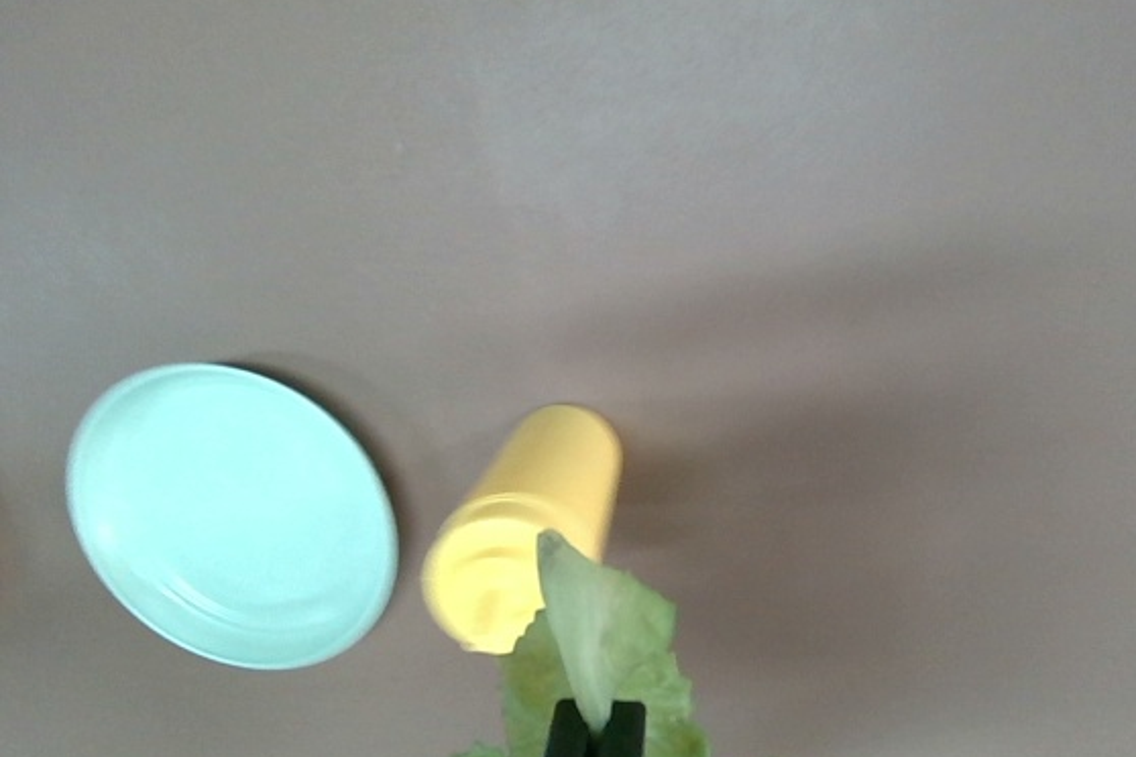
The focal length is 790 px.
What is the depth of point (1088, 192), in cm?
39.5
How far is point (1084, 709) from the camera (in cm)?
50.1
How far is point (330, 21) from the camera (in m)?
0.392
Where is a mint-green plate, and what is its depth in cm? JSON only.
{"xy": [233, 515], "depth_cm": 48.8}
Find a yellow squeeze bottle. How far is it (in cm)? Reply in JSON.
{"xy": [554, 475], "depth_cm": 35.9}
